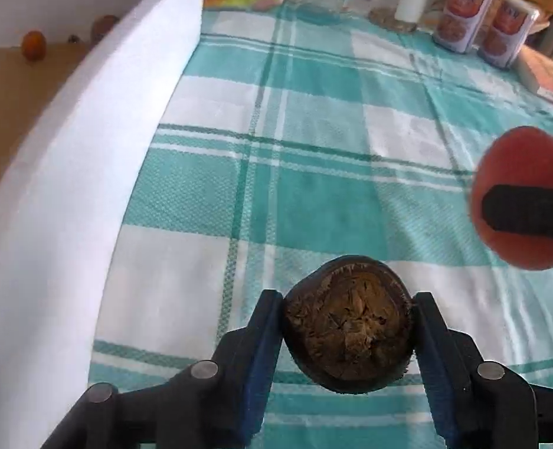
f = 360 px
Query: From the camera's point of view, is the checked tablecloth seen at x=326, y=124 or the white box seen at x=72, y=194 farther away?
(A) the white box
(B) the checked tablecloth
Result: (B) the checked tablecloth
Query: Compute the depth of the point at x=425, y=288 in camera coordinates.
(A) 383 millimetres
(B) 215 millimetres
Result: (B) 215 millimetres
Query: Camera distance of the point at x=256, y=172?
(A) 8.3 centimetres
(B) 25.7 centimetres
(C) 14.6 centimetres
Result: (B) 25.7 centimetres
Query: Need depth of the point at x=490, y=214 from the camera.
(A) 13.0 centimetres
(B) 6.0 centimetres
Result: (A) 13.0 centimetres
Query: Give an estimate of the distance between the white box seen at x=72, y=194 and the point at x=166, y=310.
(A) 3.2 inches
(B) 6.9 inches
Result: (A) 3.2 inches
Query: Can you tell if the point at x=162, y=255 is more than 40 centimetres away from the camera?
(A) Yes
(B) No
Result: (B) No
